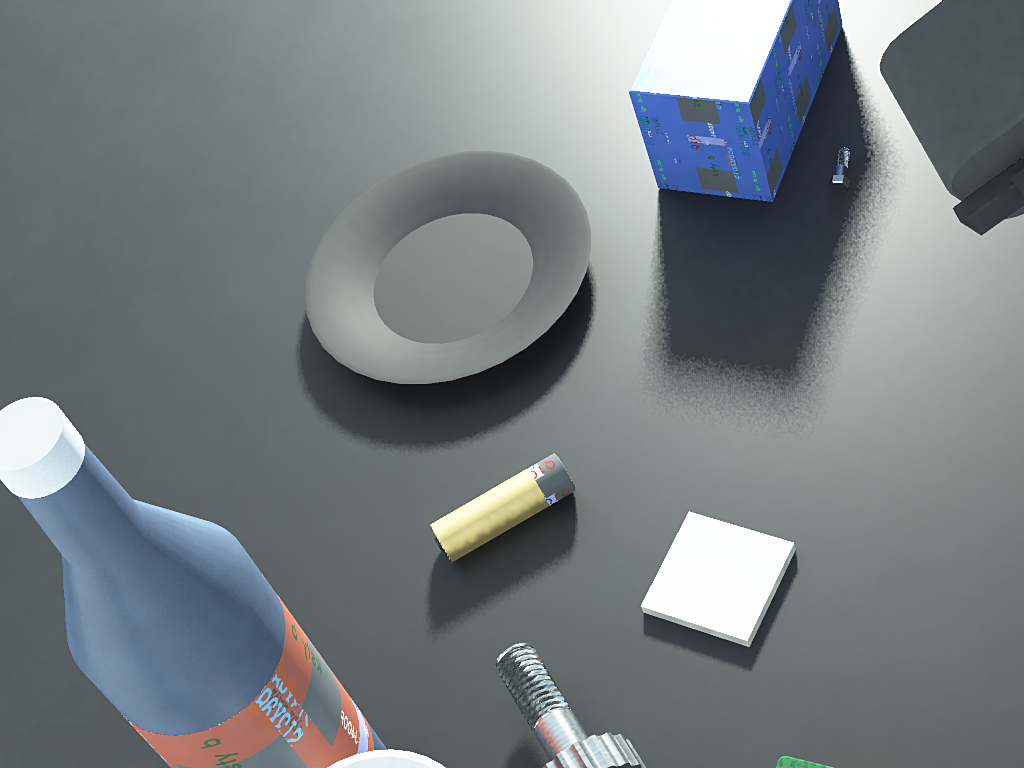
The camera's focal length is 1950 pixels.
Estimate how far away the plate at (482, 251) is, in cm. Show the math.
Real size ≈ 15.8 cm
Edges: (311, 325), (584, 208)
Size in the image = √((584 - 311)² + (325 - 208)²) = 297 px
Depth = focal length × real size / size in the image = 1950 × 15.8 / 297 = 103.7 cm
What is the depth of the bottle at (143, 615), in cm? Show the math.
Real size ≈ 7.4 cm
Edges: (77, 663), (241, 545)
Size in the image = √((241 - 77)² + (663 - 545)²) = 202 px
Depth = focal length × real size / size in the image = 1950 × 7.4 / 202 = 71.4 cm
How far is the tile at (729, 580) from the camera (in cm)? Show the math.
Real size ≈ 5.5 cm
Edges: (665, 559), (773, 595)
Size in the image = √((773 - 665)² + (595 - 559)²) = 114 px
Depth = focal length × real size / size in the image = 1950 × 5.5 / 114 = 94.1 cm
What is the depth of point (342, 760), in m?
0.784
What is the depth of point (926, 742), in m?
0.827
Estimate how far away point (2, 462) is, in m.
0.648
